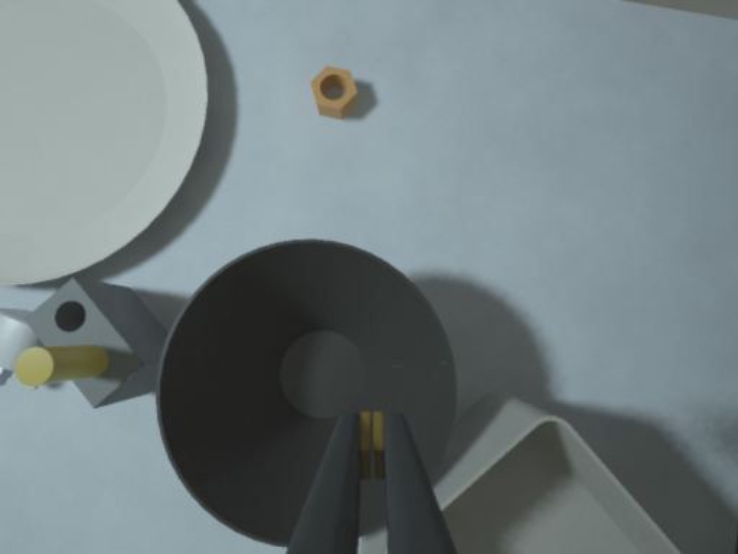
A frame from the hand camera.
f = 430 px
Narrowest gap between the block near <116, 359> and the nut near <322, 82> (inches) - 7.8 in
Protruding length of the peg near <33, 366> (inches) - 1.7 in
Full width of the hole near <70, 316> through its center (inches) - 0.8 in
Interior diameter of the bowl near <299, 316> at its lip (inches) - 6.3 in
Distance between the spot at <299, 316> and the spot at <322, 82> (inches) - 7.1 in
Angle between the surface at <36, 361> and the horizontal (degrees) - 0 deg
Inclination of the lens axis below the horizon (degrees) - 83 deg
